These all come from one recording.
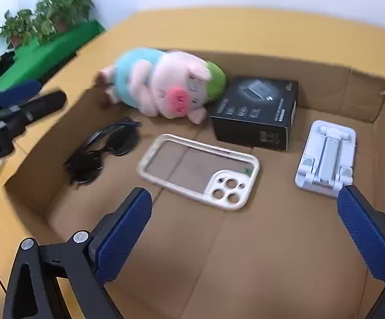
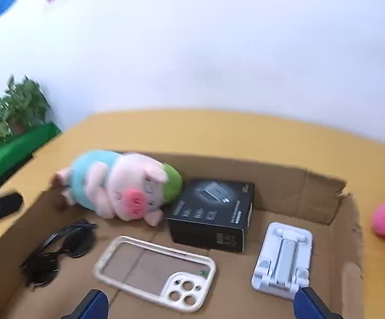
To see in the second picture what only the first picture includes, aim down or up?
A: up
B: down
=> B
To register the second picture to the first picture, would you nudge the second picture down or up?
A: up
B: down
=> A
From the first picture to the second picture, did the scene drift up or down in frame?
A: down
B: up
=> A
